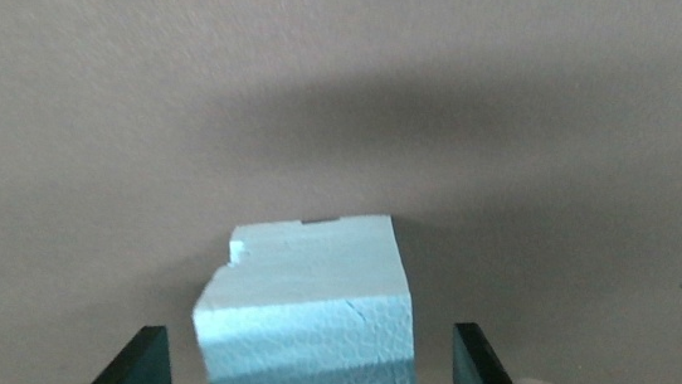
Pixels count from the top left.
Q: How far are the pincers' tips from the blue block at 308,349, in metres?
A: About 0.045 metres straight-line.
